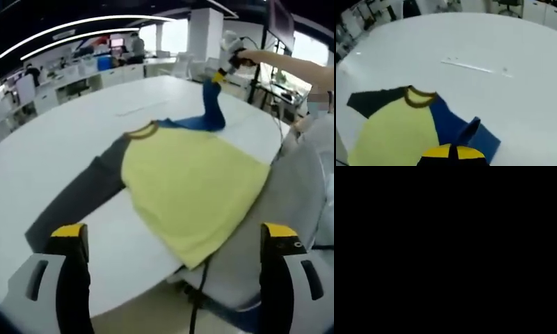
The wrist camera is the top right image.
### The surface at (373, 46) or the faint pale strip at (469, 66), farther from camera?
The surface at (373, 46) is deeper.

### Quick one: depth of the surface at (417, 41)? No need to be exact.
66 cm from the camera.

### How far does the camera sit from the surface at (493, 73)? No need to be exact.
Close to 38 cm.

### How far is the surface at (361, 133) from me, looking through this camera? No need to be exact.
It's 35 cm away.

### Which has the larger depth value, the surface at (478, 102) or the surface at (474, 56)?
The surface at (474, 56), by depth.

### What's the distance from my viewpoint to the surface at (519, 28)? No need to be exact.
54 cm, roughly.

